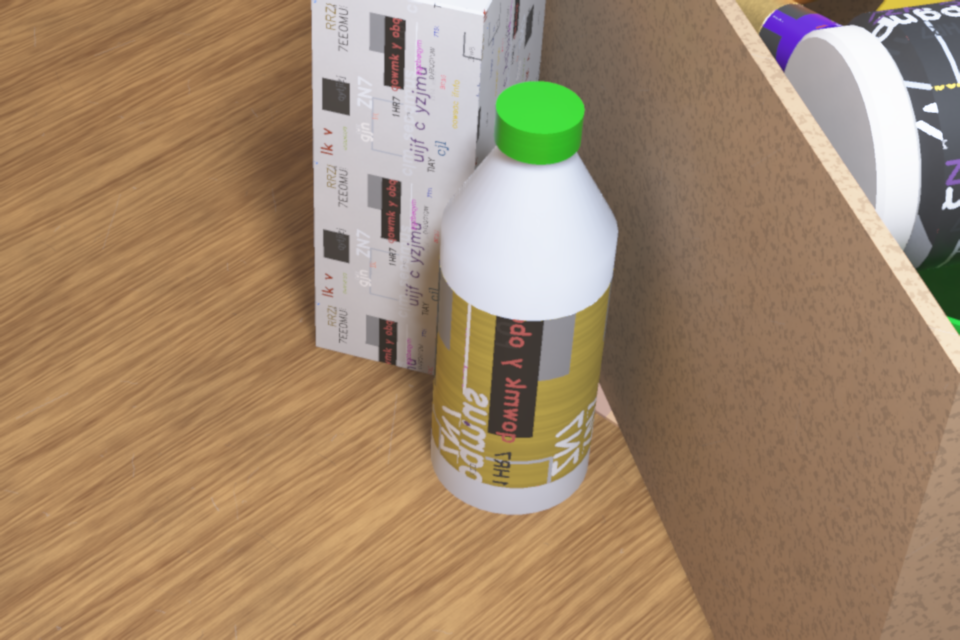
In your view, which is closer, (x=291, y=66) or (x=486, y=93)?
(x=486, y=93)

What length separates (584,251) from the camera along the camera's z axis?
0.647 meters

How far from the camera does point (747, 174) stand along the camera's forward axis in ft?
1.927

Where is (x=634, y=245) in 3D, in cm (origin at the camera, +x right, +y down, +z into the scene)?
(5.8, -2.8, 70.6)

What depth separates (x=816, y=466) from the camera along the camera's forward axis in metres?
0.568

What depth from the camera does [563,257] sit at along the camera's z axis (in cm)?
64.4

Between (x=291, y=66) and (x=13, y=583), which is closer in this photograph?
(x=13, y=583)

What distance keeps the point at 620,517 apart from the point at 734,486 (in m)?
0.094

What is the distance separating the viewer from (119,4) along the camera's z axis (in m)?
0.970

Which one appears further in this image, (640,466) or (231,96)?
(231,96)

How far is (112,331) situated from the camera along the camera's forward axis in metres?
0.788

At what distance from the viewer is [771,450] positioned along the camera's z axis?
0.601 metres

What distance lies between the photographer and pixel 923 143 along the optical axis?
578mm

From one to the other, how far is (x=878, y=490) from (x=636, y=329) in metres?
0.204

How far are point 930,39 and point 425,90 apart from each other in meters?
0.188

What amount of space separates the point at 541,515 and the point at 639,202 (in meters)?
0.128

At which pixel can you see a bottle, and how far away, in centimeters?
[522, 311], 65.2 centimeters

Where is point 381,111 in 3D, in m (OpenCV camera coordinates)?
(-0.037, -0.077, 0.695)
